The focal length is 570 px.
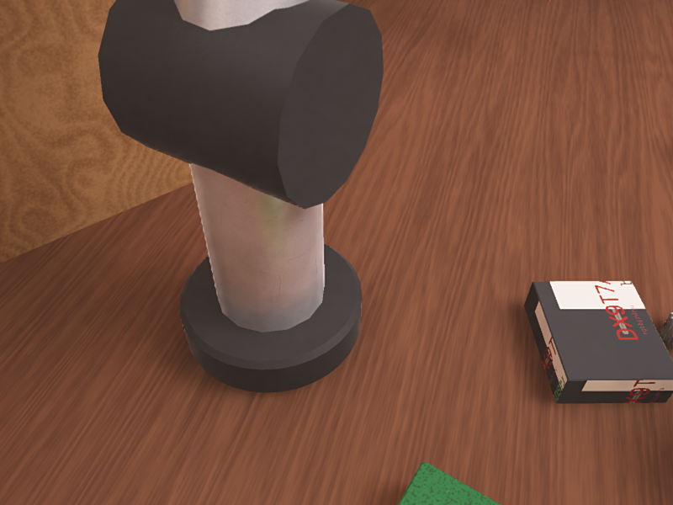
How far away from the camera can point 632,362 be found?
0.377 metres

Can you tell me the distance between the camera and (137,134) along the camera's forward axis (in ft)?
0.990

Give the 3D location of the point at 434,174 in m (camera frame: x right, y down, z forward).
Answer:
(0.099, -0.079, 0.576)

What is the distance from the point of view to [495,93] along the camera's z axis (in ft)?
2.292

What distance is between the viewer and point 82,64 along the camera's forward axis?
0.436 meters

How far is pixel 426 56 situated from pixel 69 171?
49.4 centimetres

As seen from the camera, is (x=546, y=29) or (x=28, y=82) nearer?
(x=28, y=82)

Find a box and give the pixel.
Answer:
(598, 343)

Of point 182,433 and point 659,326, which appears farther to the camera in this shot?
point 659,326

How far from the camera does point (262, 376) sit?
1.230 feet

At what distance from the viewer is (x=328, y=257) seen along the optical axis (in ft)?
1.440

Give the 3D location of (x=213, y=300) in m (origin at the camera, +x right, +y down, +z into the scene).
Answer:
(-0.088, 0.034, 0.407)

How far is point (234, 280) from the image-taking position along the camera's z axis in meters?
0.357

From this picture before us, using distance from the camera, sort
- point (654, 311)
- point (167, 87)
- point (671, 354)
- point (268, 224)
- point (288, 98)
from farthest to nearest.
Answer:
point (654, 311) → point (671, 354) → point (268, 224) → point (167, 87) → point (288, 98)

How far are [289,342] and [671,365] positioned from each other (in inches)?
9.94

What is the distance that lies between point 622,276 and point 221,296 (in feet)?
1.077

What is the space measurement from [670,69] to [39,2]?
73.6 cm

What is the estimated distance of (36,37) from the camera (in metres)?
0.406
